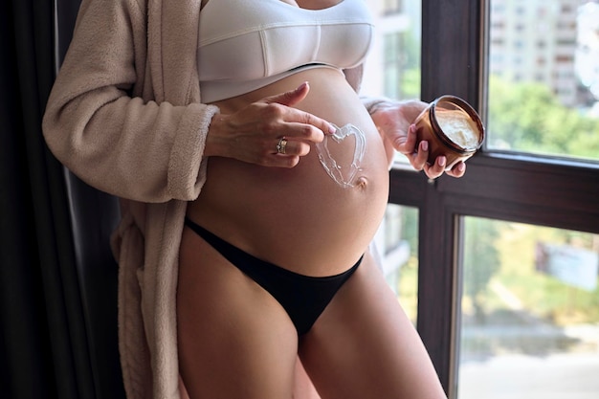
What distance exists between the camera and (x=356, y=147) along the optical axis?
1.22 metres

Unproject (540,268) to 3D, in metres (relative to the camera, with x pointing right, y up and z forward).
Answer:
(0.54, -0.15, 1.64)

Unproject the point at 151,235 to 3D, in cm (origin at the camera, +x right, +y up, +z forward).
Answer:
(-26, -6, 128)

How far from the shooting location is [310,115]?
113 centimetres

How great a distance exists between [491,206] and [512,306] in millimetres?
288

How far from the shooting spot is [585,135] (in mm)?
1488

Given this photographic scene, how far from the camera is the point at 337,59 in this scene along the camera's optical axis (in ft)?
4.21

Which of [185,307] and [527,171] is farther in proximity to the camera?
[527,171]

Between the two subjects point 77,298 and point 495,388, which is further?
point 495,388

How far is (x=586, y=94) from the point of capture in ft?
4.86

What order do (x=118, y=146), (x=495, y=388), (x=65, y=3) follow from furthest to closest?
(x=495, y=388), (x=65, y=3), (x=118, y=146)

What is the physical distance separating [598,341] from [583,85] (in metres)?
0.55

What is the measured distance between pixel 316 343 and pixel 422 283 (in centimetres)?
50

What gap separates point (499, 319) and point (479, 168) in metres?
0.39

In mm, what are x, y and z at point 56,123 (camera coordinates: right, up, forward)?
(-404, 126, 1223)

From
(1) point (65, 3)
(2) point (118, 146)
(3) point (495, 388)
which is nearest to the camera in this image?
(2) point (118, 146)

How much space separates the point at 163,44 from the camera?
1.21m

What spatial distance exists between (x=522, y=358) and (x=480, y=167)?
19.3 inches

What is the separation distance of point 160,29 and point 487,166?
75cm

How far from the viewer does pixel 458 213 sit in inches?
64.2

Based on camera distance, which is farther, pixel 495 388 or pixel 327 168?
pixel 495 388

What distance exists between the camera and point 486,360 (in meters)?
1.76

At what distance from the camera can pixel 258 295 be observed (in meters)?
1.21
